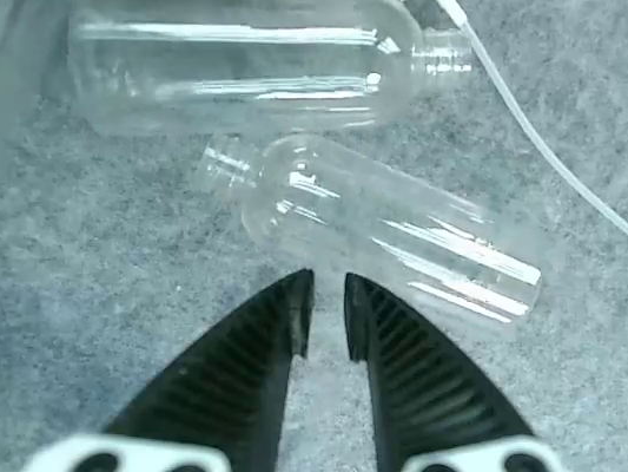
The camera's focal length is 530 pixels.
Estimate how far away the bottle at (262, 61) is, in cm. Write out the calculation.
Real size ≈ 13.5 cm
Endpoints: (71, 61), (470, 61)
Size in pixels = 470 - 71 = 399 px
Distance from the camera = focal length · real size / size in pixels = 530 · 13.5 / 399 = 17.9 cm
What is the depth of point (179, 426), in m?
0.08
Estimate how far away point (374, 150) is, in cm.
19.1
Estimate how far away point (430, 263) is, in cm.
20.3
